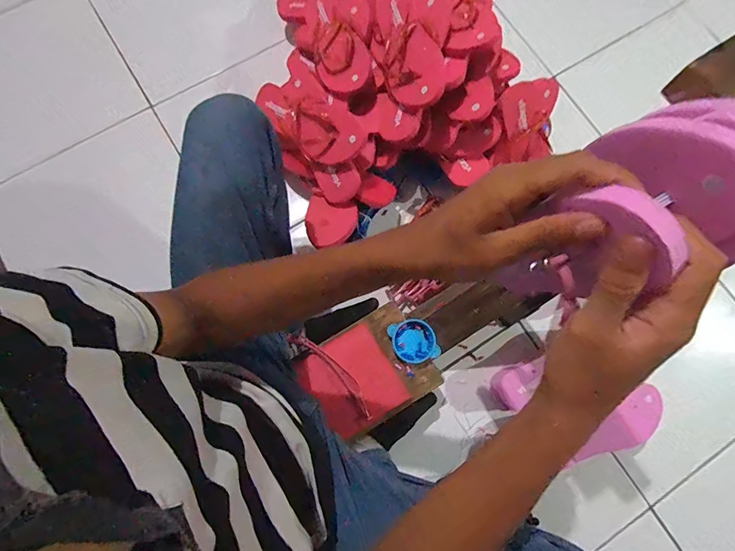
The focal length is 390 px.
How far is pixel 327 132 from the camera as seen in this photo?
66.0 cm

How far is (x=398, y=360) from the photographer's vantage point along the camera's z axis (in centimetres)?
64.5

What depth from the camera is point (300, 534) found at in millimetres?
335

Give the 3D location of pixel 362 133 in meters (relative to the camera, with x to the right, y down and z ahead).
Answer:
(-0.008, -0.245, 0.667)

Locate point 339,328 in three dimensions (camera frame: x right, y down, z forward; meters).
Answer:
(-0.049, 0.092, 0.670)

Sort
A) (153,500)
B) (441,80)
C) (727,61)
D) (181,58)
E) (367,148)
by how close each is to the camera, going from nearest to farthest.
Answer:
1. (153,500)
2. (727,61)
3. (441,80)
4. (367,148)
5. (181,58)

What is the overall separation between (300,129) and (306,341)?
366 millimetres

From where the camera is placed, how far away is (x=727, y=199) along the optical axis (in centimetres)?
22.4

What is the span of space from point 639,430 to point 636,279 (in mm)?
600

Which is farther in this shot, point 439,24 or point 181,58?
point 181,58

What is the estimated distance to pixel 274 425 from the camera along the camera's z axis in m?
0.412

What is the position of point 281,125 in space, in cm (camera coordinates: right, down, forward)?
(-15.5, -27.1, 69.7)

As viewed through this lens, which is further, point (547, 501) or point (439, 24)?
point (547, 501)

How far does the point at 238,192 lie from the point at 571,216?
1.359 feet

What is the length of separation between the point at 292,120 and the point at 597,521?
896mm

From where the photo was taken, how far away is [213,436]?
305 millimetres

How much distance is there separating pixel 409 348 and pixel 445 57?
1.574 feet

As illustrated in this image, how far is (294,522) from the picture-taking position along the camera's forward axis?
0.338m

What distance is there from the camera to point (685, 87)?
24.3 centimetres

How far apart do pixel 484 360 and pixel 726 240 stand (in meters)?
0.534

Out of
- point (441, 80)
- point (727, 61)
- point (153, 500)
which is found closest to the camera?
point (153, 500)

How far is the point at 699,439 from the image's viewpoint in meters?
0.796
